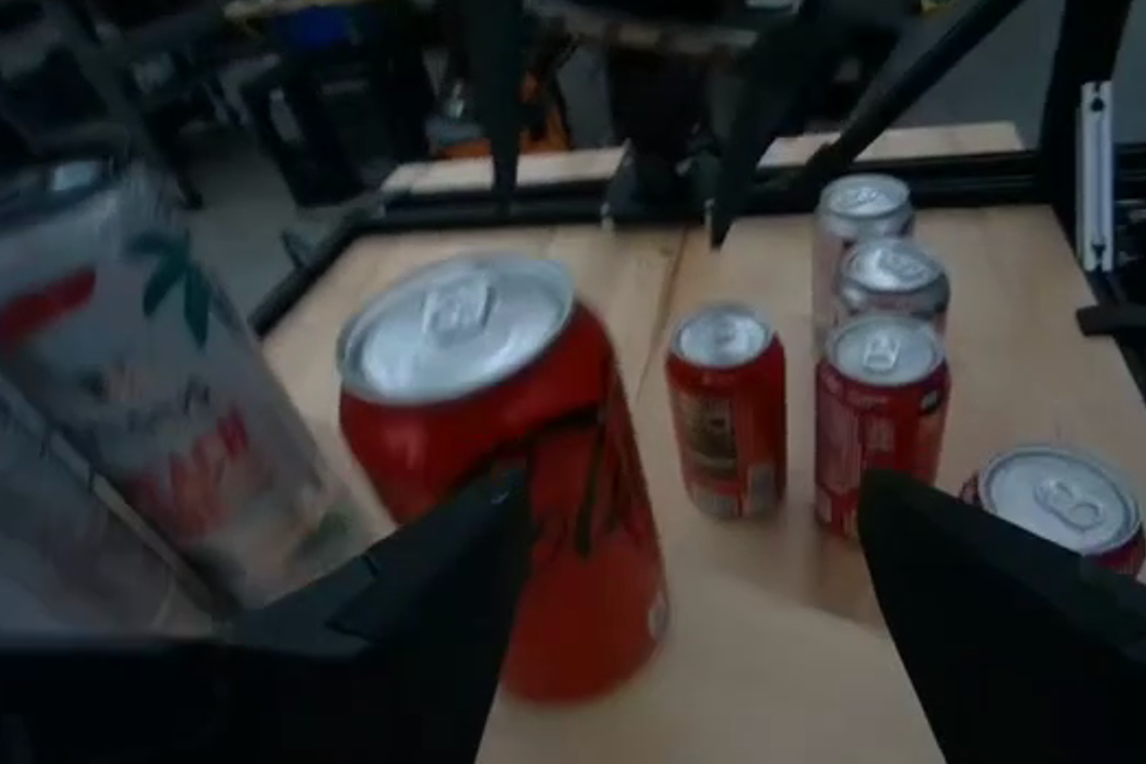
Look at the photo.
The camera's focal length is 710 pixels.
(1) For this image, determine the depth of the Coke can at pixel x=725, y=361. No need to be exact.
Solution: around 360 mm
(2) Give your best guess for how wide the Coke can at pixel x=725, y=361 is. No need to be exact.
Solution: around 60 mm
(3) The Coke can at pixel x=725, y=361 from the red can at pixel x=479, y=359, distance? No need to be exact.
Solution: around 229 mm
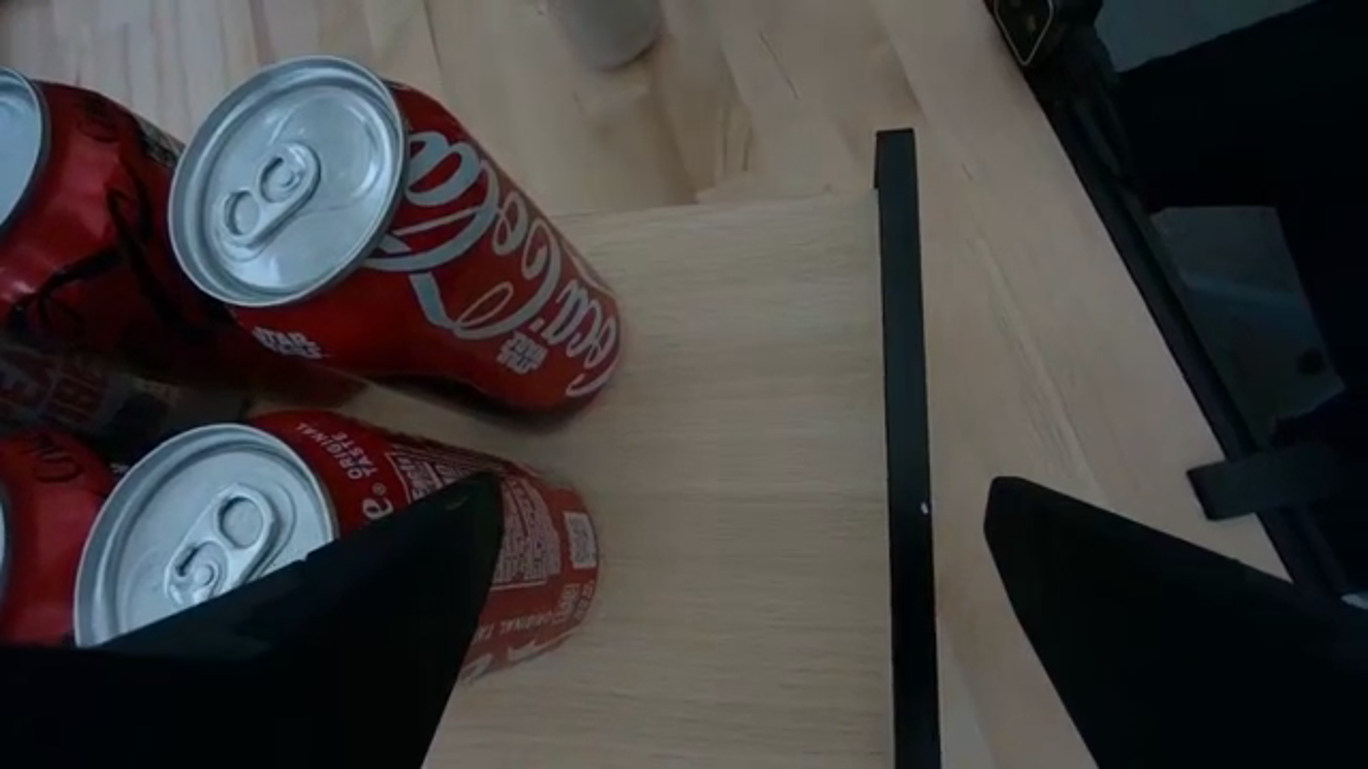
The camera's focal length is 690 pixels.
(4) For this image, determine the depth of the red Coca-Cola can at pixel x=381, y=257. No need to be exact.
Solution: around 128 mm
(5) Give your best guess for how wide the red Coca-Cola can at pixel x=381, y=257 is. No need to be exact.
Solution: around 55 mm
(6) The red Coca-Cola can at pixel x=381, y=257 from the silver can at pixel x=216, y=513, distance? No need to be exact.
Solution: around 53 mm
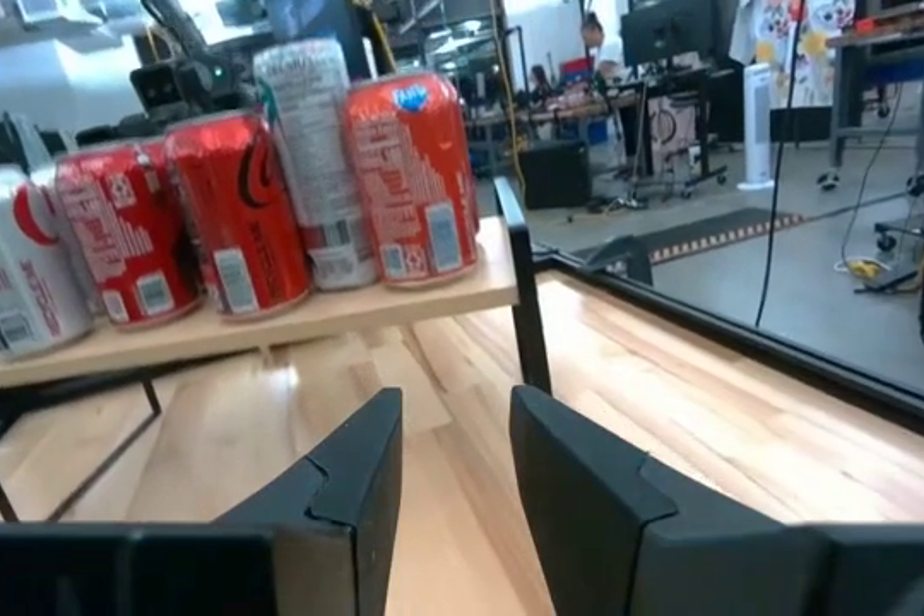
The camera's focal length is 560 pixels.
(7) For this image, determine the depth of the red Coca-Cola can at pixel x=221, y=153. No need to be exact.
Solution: around 314 mm
